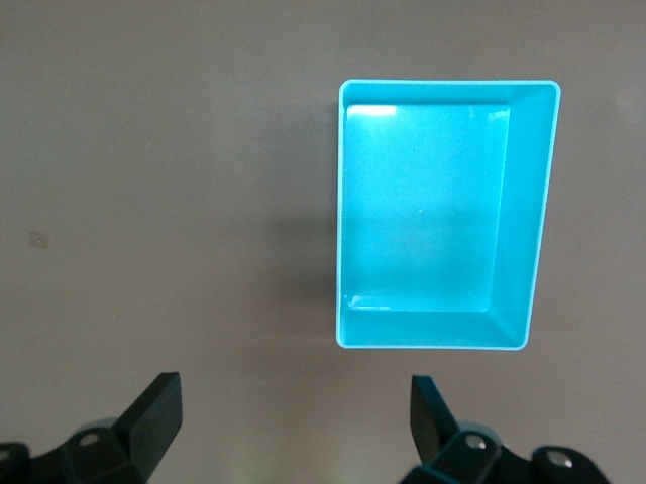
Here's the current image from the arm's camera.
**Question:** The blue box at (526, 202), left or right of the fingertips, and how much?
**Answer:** 25.8 centimetres to the right

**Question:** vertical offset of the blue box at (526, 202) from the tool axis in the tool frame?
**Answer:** 7.4 centimetres up

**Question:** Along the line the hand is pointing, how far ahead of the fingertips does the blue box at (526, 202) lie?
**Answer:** 31.7 centimetres

